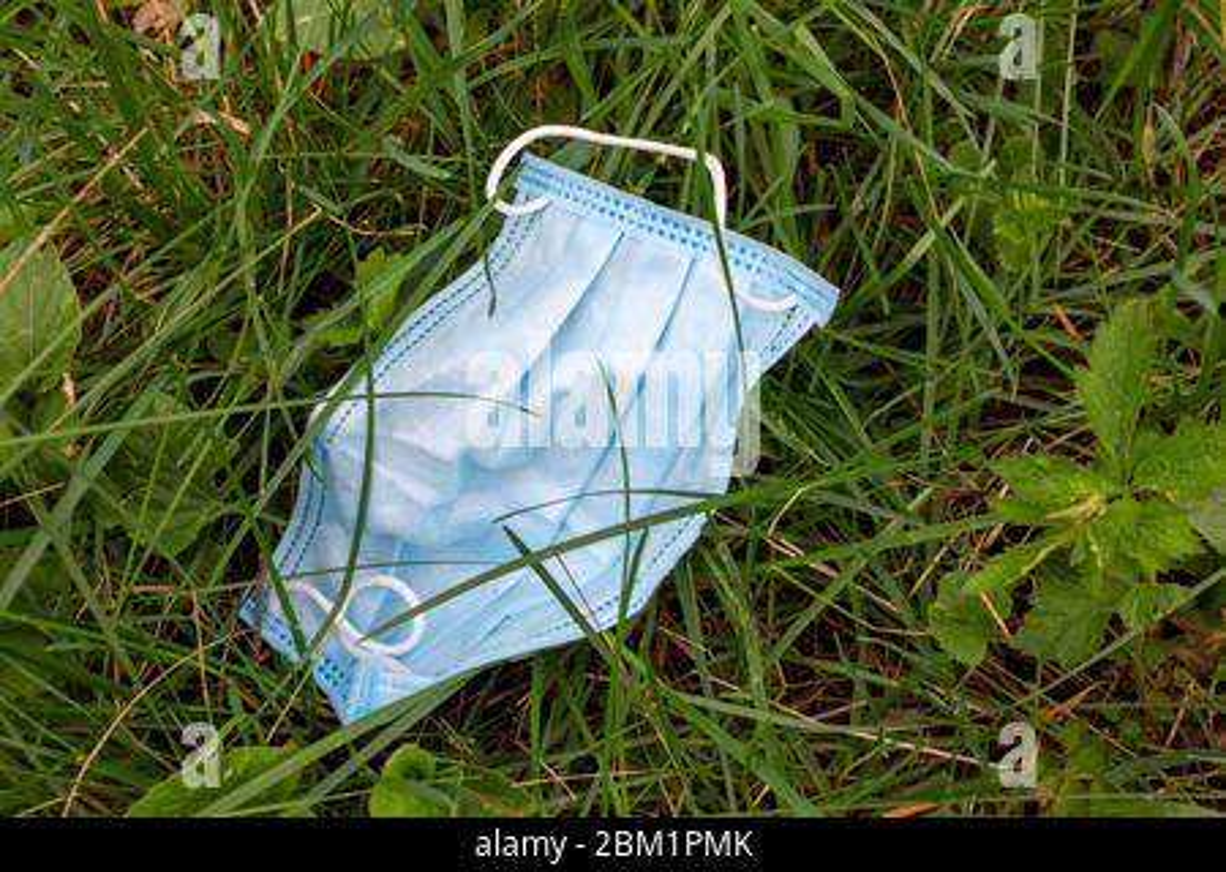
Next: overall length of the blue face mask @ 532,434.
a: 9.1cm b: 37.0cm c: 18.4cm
c
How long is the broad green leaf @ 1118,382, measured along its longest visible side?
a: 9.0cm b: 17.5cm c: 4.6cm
c
